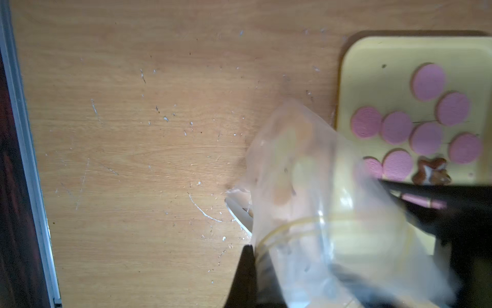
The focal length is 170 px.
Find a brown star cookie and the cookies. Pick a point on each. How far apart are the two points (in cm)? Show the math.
Brown star cookie: pixel (431, 173), depth ~ 25.6 cm
Cookies: pixel (426, 139), depth ~ 24.9 cm
Gap across the image ~ 5.0 cm
Depth gap = 25.6 - 24.9 = 0.7 cm
Straight-line distance = sqrt(gap across the image**2 + depth gap**2) = sqrt(5.0**2 + 0.7**2) = 5.0 cm
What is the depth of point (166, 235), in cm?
27.3
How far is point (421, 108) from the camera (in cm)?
24.2
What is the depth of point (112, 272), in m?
0.283
